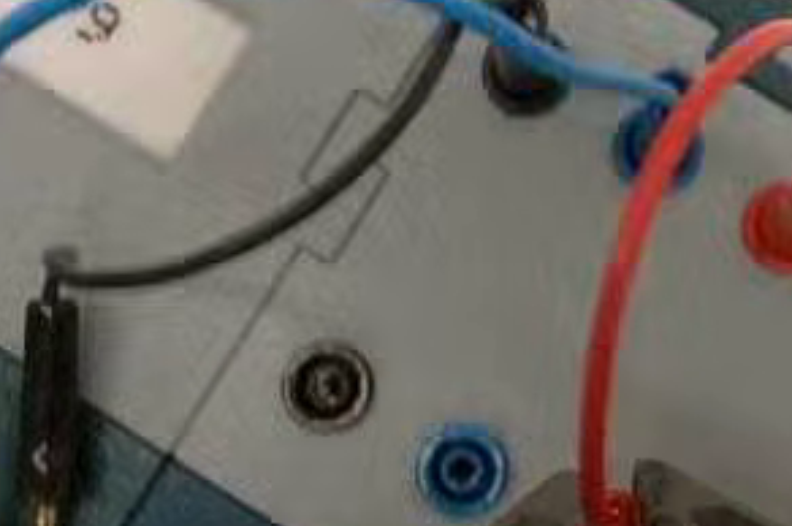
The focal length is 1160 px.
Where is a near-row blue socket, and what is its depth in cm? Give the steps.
Position in the image: (462, 456)
Edges: (416, 470), (508, 470)
Apparent size = 508 - 416 = 92 px
Real size ≈ 1.4 cm
Depth = focal length * real size / apparent size = 1160 * 1.4 / 92 = 17.7 cm
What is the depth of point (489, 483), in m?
0.172
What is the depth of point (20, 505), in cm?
16.9
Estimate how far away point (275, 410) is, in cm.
17.4
